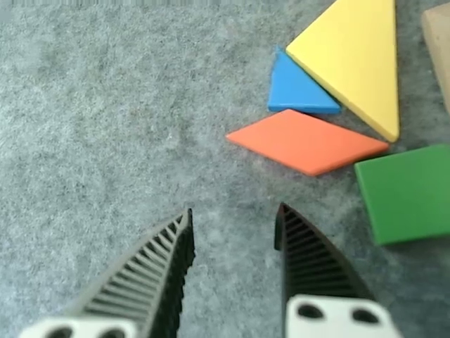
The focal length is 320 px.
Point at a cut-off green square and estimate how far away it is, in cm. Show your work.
Location: (408, 190)
Edges: (401, 153), (415, 238)
Size in pixels = sqrt((415 - 401)^2 + (238 - 153)^2) = 86 px
True size ≈ 3.1 cm
Depth = focal length * true size / size in pixels = 320 * 3.1 / 86 = 11.5 cm
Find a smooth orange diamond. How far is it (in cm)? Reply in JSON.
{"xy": [306, 141], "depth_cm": 13.7}
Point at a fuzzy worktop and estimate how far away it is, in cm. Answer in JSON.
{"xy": [105, 105], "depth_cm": 19.1}
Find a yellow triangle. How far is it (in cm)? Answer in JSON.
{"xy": [355, 60], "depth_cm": 13.7}
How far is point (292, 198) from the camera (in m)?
0.146
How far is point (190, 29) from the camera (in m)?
0.183
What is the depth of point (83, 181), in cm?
18.6
